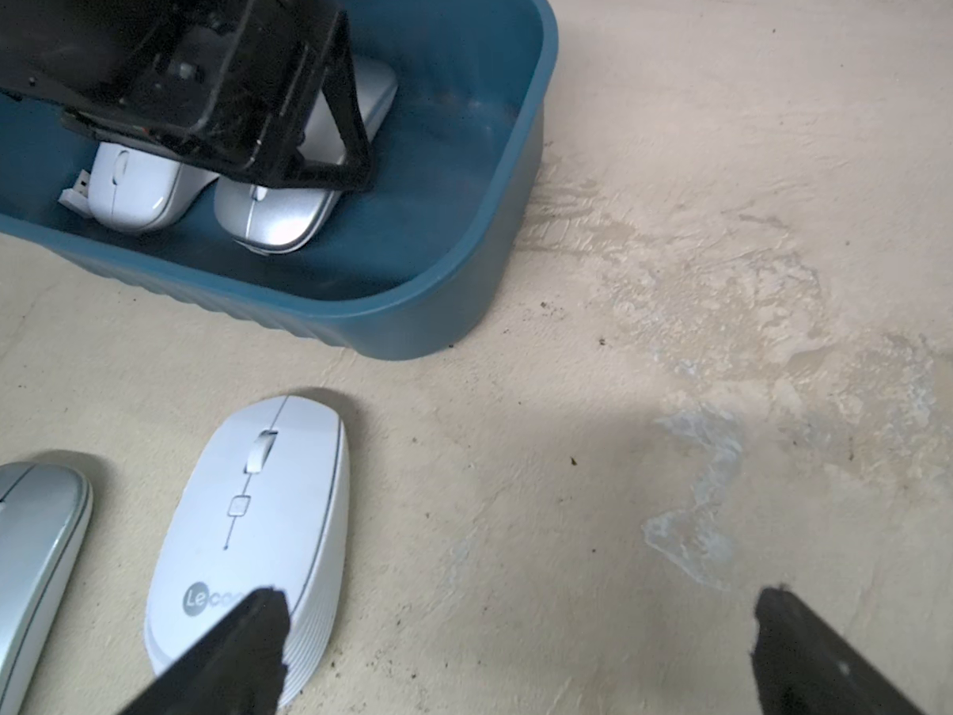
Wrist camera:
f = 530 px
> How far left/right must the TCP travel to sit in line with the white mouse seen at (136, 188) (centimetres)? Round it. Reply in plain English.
The left-right offset of the white mouse seen at (136, 188) with respect to the end effector is 19cm left.
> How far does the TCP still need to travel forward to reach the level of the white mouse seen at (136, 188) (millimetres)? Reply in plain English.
The fingertips would draw level with the white mouse seen at (136, 188) after a forward move of 193mm.
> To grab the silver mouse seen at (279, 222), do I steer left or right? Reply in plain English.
The silver mouse seen at (279, 222) is positioned to the gripper's left.
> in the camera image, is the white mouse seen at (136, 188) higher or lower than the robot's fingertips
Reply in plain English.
The white mouse seen at (136, 188) is higher in the camera image.
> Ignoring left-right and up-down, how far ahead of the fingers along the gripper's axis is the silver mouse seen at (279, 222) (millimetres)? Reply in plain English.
Along the gripper's pointing direction, the silver mouse seen at (279, 222) lies ahead of the fingertips by 179mm.
